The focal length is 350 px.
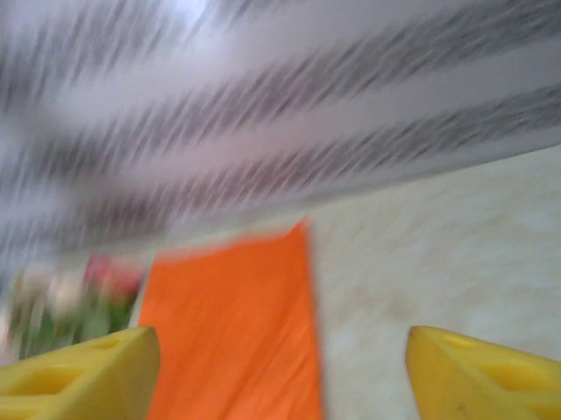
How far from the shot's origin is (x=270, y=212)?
23.99 inches

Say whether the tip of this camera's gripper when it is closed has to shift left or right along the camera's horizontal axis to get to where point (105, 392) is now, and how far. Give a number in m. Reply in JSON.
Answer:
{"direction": "left", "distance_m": 0.035}

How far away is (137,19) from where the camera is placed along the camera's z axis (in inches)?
15.89

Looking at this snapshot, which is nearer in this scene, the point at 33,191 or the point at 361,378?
the point at 361,378

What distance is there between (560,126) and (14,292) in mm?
1006

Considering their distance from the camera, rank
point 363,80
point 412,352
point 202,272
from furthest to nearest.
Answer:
point 202,272
point 363,80
point 412,352

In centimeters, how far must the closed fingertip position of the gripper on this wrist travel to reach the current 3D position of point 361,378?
32.9

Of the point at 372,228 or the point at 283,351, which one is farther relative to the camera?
the point at 372,228

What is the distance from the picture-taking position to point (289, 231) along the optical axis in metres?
0.559

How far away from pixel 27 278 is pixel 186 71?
58.4 centimetres

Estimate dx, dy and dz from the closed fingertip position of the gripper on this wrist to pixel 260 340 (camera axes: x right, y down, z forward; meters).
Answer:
(-0.026, 0.129, 0.351)

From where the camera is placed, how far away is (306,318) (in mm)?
444

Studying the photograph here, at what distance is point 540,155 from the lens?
499 mm

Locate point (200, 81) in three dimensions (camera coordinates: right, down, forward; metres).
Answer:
(-0.107, -0.176, 0.457)

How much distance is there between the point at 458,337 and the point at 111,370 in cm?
7.8

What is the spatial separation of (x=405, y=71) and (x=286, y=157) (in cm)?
20.4

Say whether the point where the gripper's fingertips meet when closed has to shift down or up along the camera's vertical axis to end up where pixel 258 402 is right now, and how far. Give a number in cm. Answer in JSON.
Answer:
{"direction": "down", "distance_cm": 18.1}

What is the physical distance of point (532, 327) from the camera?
1.161 feet

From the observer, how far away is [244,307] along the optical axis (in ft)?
1.600

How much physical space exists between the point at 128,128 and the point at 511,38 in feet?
1.707

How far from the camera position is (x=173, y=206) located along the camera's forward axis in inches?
24.40

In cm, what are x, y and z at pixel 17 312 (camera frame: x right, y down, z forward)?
(-48.9, 18.4, 63.3)

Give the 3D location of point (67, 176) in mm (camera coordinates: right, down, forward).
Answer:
(-359, -63, 577)

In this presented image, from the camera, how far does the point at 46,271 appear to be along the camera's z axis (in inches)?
27.93

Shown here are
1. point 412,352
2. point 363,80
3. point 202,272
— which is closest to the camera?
point 412,352

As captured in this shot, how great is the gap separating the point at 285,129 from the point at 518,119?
33.2 centimetres
